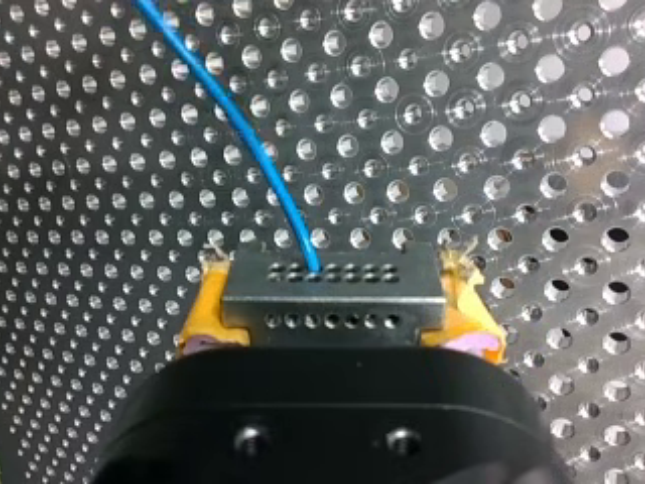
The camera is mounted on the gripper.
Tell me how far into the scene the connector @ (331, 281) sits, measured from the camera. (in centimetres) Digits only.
12.2
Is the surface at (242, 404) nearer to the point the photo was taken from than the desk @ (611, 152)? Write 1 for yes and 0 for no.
1
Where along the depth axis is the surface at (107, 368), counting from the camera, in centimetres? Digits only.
38.2
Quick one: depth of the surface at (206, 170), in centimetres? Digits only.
29.0
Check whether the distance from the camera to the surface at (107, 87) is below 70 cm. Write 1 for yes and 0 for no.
1
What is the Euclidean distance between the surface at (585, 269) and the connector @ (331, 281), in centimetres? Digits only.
13.9
